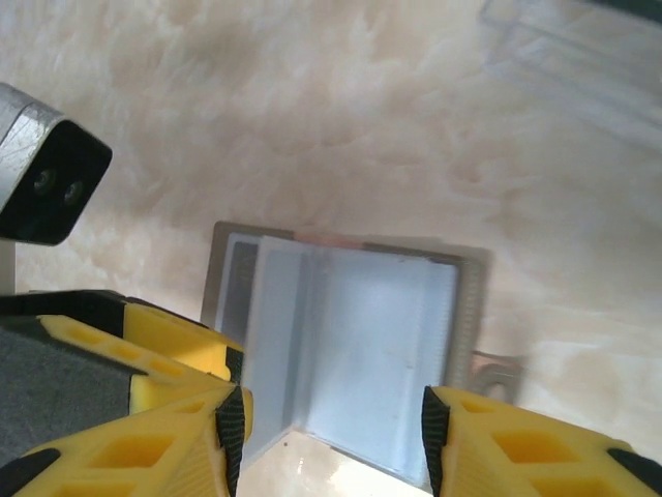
Is point 392,458 nearer the camera than point 363,187, or is it the reverse?
Of point 392,458 and point 363,187, the shallower in depth is point 392,458.
How far is point 392,458 located from point 250,211?
From point 392,458 to point 250,211 it is 15.3 centimetres.
For point 577,321 and point 239,157, which is farther from the camera?
For point 577,321 versus point 239,157, the deeper object is point 239,157.
In terms of distance to the camera, which is greater: point 490,464 or point 250,211?
Out of point 490,464 and point 250,211, the one further from the camera is point 250,211.
Could you tell me how far apart point 490,464 and point 577,321 really are?
Point 490,464 and point 577,321 are 12.1 centimetres apart.
